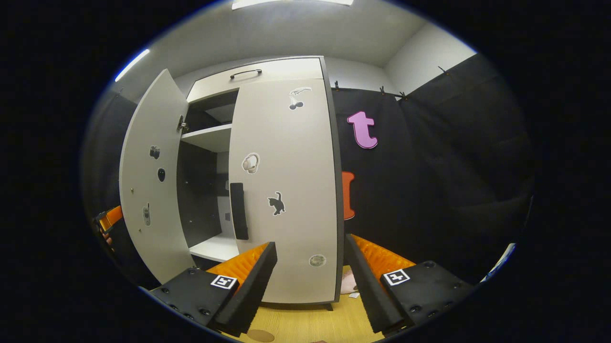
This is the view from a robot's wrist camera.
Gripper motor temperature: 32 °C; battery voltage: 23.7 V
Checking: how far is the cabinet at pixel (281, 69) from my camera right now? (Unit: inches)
14.9

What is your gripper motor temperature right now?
32 °C

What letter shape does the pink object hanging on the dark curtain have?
A lowercase t

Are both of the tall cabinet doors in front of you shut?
No, one is open.

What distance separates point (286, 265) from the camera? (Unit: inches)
12.2

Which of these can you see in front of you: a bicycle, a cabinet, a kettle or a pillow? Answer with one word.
Cabinet

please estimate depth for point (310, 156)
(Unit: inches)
13.3

